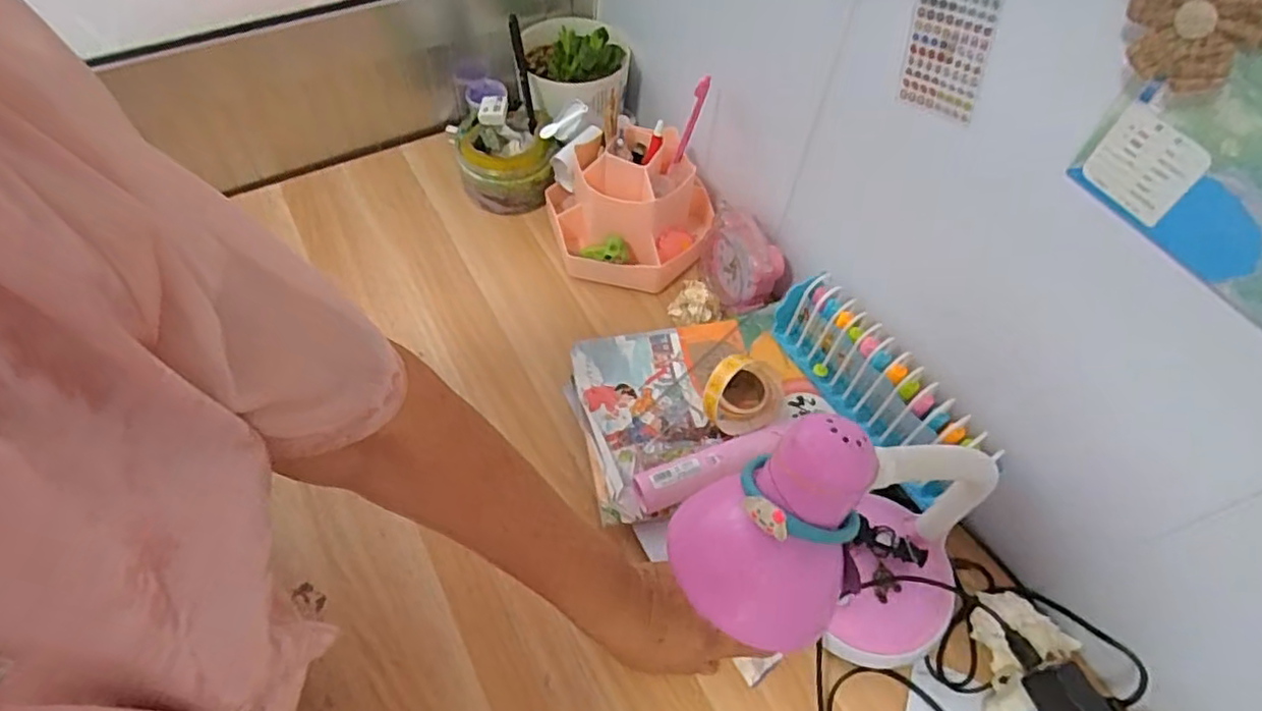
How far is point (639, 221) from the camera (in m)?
0.667
